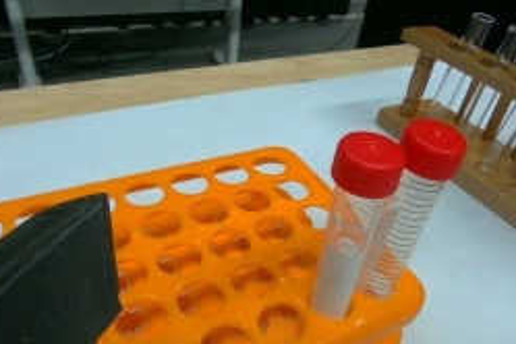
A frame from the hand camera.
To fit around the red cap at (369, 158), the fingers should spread 0.020 m.
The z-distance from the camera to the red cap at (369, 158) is 0.129 m.
